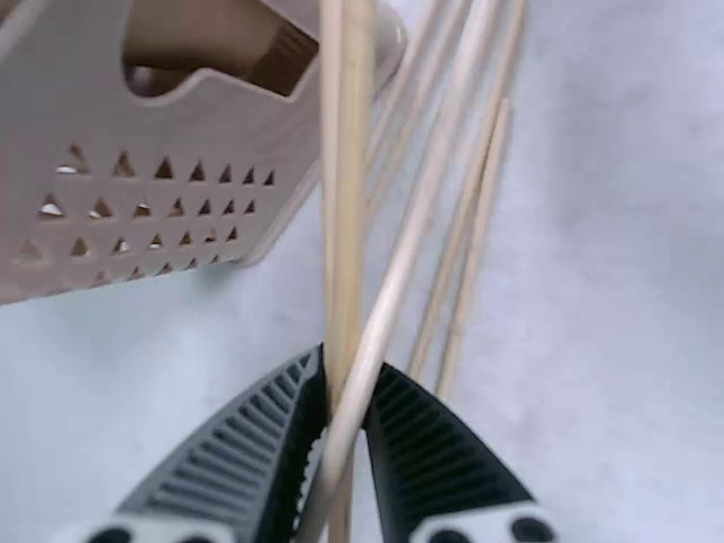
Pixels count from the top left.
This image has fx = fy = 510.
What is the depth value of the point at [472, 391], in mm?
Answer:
224
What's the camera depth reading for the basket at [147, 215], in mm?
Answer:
162
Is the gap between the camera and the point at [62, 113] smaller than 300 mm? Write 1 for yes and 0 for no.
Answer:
1
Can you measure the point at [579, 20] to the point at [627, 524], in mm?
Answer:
199
